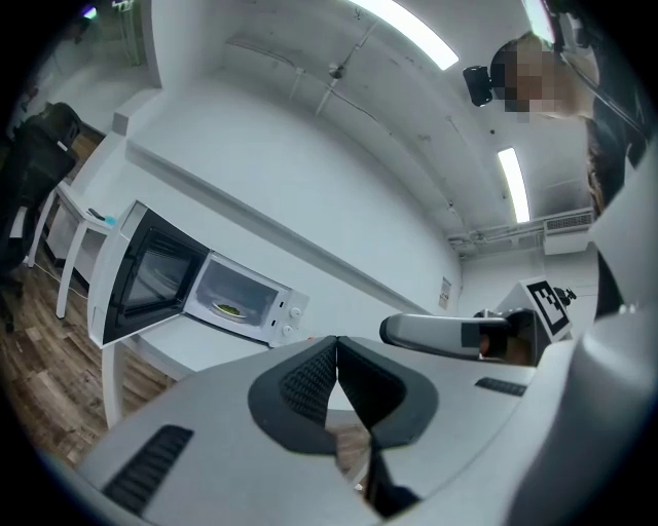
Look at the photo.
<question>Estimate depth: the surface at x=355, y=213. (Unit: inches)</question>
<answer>Its depth is about 65.7 inches.</answer>
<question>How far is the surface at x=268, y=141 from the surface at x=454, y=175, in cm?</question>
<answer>Around 254.7 centimeters.</answer>
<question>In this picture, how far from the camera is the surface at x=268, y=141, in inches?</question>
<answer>Its depth is about 50.4 inches.</answer>
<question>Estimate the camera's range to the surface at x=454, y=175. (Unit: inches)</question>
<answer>Around 70.3 inches.</answer>
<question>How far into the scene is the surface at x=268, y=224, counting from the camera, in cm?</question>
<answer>Roughly 137.3 centimeters.</answer>
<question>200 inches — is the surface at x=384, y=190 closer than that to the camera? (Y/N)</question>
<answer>Y</answer>
